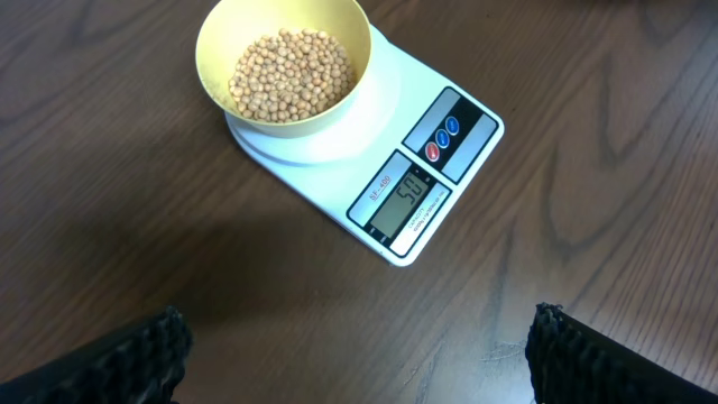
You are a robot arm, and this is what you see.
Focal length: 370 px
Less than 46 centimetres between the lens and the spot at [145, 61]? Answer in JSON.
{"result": true}
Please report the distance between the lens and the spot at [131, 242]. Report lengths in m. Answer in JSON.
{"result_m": 0.284}
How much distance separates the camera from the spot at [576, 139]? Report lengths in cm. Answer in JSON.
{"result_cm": 31.3}
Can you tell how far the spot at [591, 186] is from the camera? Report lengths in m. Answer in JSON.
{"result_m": 0.301}
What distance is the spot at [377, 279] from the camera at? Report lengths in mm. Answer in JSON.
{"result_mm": 277}
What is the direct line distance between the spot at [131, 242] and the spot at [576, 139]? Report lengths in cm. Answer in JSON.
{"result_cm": 37.7}
